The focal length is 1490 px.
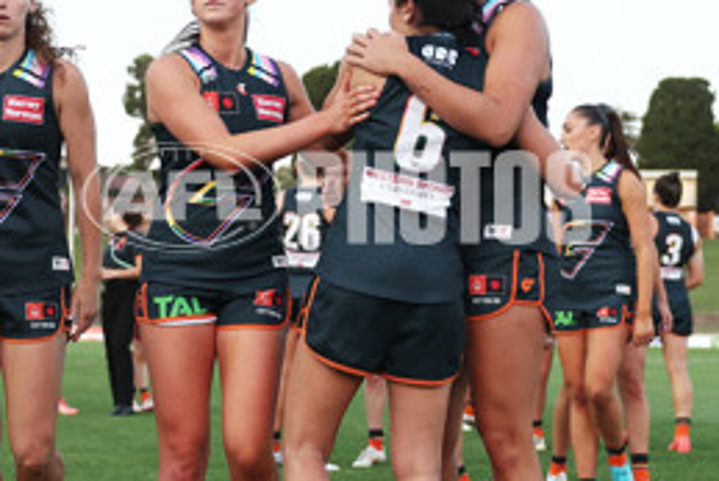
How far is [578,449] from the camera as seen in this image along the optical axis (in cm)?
879

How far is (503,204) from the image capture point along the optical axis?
4626 mm

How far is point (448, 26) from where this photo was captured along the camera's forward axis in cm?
452

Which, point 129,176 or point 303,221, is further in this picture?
point 303,221

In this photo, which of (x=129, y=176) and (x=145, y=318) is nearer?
(x=145, y=318)

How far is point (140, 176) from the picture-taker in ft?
21.9

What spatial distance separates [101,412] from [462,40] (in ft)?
40.1

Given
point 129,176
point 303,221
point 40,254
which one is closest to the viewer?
point 40,254

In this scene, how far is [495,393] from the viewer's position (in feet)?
15.1

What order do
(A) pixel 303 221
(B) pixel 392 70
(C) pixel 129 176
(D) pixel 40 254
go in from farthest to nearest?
(A) pixel 303 221 > (C) pixel 129 176 > (D) pixel 40 254 > (B) pixel 392 70

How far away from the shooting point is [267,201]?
16.2 ft

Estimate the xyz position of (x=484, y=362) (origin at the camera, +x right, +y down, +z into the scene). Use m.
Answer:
(0.39, 0.38, 4.62)

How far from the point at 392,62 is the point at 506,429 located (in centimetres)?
120

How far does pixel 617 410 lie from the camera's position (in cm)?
886

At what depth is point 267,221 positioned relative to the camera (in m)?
4.95

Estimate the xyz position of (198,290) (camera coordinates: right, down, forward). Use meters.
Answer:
(-0.52, 0.16, 4.82)

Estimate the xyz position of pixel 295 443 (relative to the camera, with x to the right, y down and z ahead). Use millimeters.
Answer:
(-196, 620, 4588)

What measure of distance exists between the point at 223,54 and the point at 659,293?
4890 mm

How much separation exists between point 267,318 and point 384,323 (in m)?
0.56

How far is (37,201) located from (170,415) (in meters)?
0.93

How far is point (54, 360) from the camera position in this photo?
521cm

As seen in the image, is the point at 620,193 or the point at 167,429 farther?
the point at 620,193

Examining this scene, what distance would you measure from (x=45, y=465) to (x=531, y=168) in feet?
6.84
